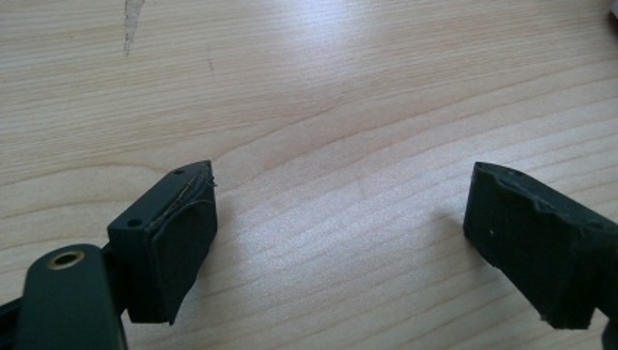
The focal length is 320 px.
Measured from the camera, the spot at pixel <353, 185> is 11 centimetres away.
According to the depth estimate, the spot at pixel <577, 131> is 12 centimetres from the camera.
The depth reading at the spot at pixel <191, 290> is 9 centimetres.
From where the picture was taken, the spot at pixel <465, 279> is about 9 centimetres away.
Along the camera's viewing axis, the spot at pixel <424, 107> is 12 centimetres out.
